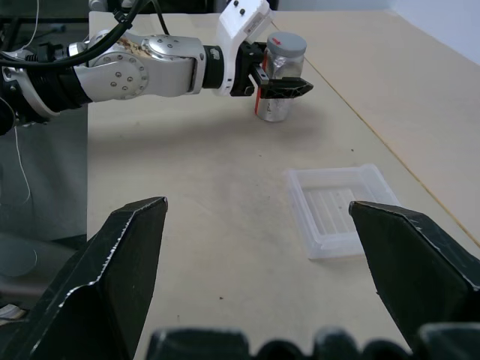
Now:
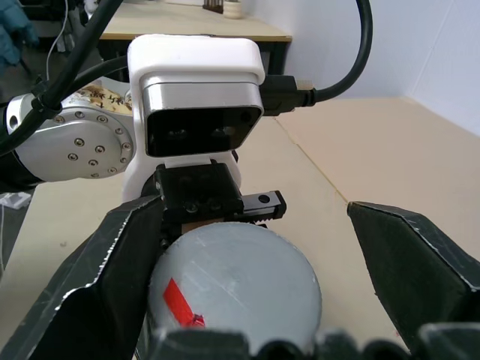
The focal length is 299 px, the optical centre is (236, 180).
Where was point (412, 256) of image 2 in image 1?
on the gripper
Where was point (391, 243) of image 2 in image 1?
on the gripper
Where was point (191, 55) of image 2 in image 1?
out of view
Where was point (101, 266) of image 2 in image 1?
on the gripper
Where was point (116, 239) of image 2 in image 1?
on the gripper
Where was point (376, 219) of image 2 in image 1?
on the gripper
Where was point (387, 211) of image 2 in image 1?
on the gripper
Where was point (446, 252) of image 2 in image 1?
on the gripper
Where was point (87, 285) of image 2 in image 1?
on the gripper
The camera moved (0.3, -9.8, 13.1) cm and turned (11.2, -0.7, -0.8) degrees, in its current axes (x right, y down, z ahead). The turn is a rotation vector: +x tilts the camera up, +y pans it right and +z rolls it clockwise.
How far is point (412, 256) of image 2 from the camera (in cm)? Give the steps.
In image 1: it moves with the camera, so can't triangulate
Estimated depth ≈ 6.9 cm
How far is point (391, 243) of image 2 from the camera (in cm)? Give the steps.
In image 1: it moves with the camera, so can't triangulate
Estimated depth ≈ 7.7 cm
